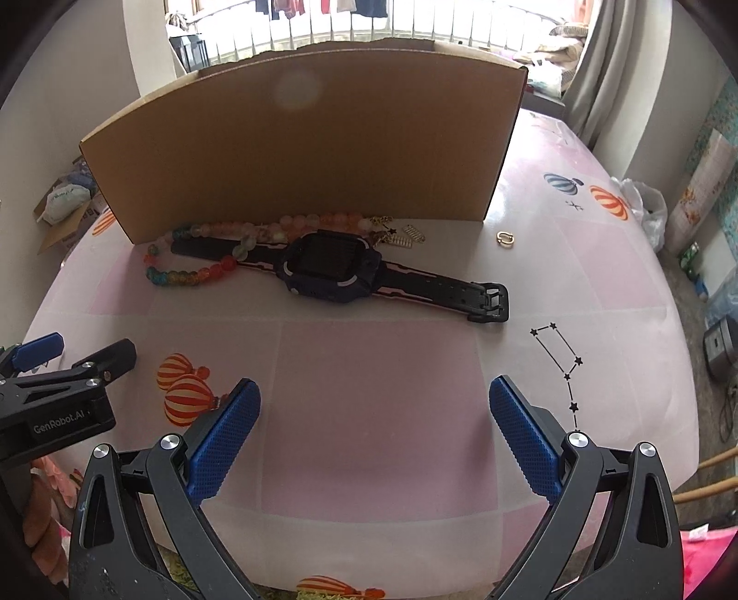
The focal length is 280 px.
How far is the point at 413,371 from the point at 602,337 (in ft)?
0.43

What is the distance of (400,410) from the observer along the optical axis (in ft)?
0.40

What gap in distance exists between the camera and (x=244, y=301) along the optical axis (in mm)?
155

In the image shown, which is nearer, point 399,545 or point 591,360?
point 399,545

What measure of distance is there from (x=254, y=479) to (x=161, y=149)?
21.1cm

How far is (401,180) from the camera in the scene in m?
0.18

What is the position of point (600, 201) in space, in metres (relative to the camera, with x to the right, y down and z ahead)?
(0.255, -0.116, 0.234)

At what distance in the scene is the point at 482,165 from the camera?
0.17 m

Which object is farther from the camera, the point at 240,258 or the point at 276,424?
the point at 240,258

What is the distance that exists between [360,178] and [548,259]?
145 mm

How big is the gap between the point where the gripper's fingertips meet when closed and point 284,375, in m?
0.05

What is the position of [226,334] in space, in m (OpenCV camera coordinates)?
(-0.085, 0.018, 0.143)

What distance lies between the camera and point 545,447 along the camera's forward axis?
0.07 meters

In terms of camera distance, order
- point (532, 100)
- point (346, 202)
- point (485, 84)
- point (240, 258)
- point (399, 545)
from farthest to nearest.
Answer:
1. point (532, 100)
2. point (346, 202)
3. point (240, 258)
4. point (485, 84)
5. point (399, 545)

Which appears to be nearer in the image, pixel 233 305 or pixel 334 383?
pixel 334 383

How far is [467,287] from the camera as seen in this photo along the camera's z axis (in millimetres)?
153

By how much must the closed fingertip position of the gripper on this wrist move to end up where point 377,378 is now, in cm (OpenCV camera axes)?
(-0.1, -0.1, 0.2)

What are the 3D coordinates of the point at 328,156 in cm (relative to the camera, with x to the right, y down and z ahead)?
(-3.1, -9.2, 16.1)

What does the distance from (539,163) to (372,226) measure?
239 mm

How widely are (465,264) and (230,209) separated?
6.93 inches

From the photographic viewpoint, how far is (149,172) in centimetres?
14.5

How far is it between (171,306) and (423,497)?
18.4 cm

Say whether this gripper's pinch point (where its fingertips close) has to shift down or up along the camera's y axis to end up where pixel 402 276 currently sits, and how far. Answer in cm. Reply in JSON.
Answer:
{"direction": "up", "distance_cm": 5.1}

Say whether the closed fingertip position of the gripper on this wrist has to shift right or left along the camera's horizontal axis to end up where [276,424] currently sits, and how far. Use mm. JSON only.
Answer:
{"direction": "left", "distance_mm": 48}

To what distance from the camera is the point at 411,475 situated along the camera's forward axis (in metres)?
0.10

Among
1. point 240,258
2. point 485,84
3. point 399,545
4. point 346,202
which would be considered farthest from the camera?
point 346,202

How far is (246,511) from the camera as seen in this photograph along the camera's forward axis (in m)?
0.09
